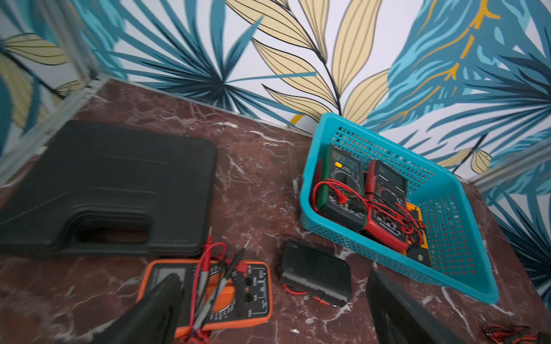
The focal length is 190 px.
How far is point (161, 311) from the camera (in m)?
0.079
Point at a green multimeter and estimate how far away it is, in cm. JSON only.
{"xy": [341, 166], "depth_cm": 37.3}
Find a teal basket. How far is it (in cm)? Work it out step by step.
Location: (462, 267)
Edges: (306, 164), (485, 248)
Size in pixels = √((485 − 306)² + (248 − 164)²) = 198 px
True size ≈ 35.9 cm
Depth = focal length × true size / size in pixels = 190 × 35.9 / 198 = 34.4 cm
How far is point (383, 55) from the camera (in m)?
0.408
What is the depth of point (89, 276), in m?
0.261
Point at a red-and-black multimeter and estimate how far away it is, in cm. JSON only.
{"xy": [385, 182], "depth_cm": 40.5}
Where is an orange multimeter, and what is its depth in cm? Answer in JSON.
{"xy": [244, 305], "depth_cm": 26.2}
